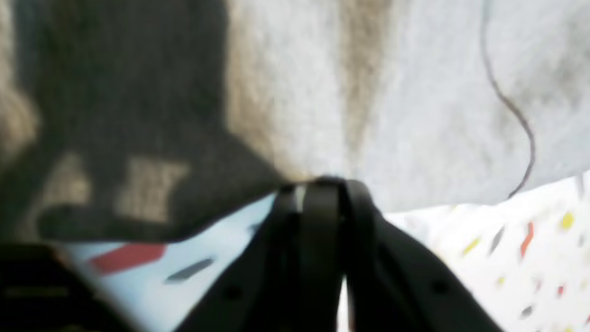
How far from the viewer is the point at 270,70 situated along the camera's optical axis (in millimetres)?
134

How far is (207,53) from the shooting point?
4.98 inches

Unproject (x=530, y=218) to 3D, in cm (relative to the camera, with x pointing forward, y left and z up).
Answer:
(22.3, -11.1, -2.5)

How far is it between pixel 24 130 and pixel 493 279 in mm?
195

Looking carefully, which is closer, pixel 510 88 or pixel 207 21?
pixel 207 21

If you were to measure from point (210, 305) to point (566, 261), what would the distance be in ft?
0.75

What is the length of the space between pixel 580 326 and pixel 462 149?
0.569ft

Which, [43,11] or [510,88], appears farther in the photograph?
[510,88]

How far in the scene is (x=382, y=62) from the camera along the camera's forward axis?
151 mm

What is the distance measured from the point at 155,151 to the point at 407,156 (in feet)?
0.26

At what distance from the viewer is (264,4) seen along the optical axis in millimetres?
130

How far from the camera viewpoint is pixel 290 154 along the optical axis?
14.1cm

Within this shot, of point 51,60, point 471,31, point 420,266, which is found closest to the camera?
point 420,266

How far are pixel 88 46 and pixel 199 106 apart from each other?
0.090 ft

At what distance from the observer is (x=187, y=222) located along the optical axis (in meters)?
0.14

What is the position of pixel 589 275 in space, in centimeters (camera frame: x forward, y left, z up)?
(25.9, -16.4, -6.1)

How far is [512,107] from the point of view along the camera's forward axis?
0.626 feet

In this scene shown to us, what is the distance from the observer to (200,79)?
12.7 cm

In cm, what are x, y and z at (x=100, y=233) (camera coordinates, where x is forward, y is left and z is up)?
(12.8, 4.9, -1.7)

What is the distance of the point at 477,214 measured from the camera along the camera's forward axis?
0.675ft

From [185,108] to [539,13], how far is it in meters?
0.13

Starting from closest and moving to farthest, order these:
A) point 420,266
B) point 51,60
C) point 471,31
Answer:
point 420,266 < point 51,60 < point 471,31

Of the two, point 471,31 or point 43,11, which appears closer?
point 43,11
